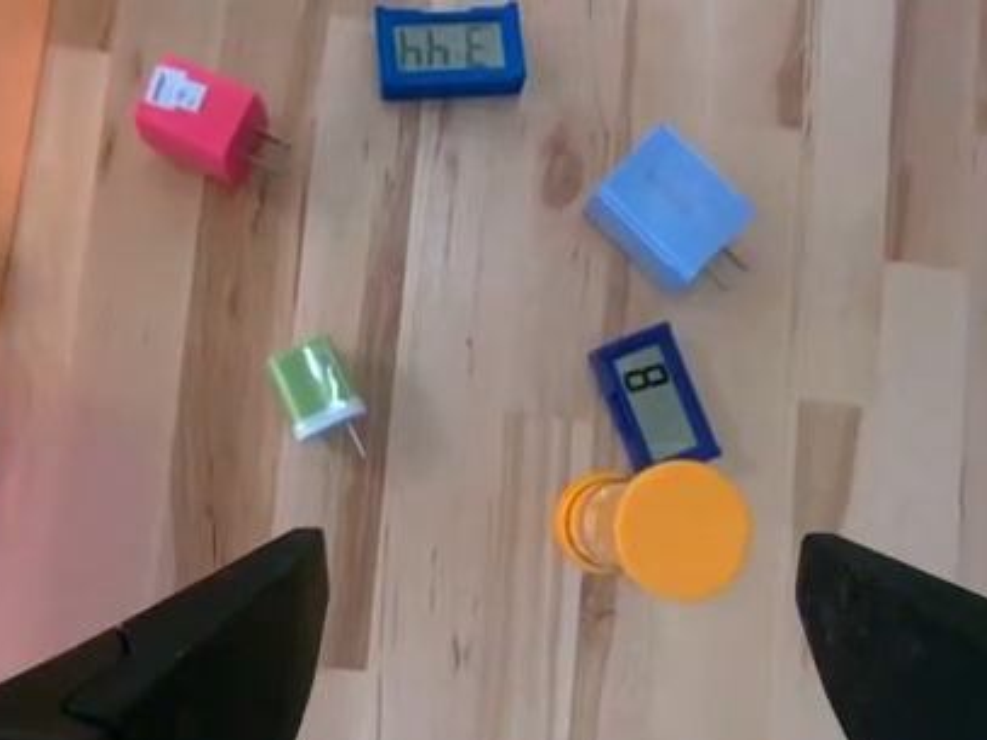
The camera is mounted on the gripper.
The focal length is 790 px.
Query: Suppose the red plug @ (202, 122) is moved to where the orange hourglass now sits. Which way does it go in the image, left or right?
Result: Right
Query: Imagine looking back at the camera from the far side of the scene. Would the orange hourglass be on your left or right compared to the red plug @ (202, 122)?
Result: Left
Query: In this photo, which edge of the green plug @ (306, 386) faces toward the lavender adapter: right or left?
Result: Right
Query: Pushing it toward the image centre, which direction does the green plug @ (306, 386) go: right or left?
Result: Right
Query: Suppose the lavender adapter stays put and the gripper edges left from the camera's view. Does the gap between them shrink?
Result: No
